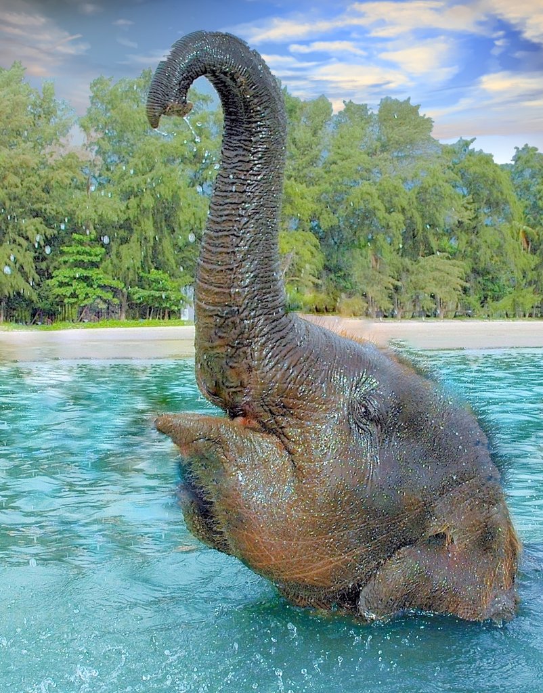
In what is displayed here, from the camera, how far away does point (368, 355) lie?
12.1ft

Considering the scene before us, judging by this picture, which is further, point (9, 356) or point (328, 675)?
point (9, 356)

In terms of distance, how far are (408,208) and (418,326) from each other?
13.8 m

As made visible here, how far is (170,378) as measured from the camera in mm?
14523

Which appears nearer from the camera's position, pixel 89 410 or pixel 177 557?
pixel 177 557

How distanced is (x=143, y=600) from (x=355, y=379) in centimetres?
165

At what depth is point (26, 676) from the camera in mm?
3453

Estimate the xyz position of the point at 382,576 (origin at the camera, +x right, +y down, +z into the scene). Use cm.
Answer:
(46, 95, 362)

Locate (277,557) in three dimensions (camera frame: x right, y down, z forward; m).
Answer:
(0.02, 0.82, 3.44)

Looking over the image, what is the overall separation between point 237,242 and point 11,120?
126 ft

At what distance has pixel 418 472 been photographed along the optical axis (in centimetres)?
364

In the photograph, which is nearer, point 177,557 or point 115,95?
point 177,557

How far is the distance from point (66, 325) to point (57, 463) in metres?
26.8

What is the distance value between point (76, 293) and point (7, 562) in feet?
107

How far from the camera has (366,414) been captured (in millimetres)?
3525

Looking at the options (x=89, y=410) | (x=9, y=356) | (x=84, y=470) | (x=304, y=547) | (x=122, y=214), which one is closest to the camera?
(x=304, y=547)

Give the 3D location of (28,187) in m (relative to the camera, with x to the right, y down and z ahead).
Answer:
(-10.41, -6.79, 37.66)

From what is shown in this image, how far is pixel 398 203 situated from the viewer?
44.6 meters

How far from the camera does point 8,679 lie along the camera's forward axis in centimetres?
343

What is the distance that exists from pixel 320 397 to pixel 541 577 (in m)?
1.90

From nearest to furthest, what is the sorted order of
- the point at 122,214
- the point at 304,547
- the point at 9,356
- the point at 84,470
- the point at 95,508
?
the point at 304,547
the point at 95,508
the point at 84,470
the point at 9,356
the point at 122,214

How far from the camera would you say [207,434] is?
11.2 feet

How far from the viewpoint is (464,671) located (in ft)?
11.8
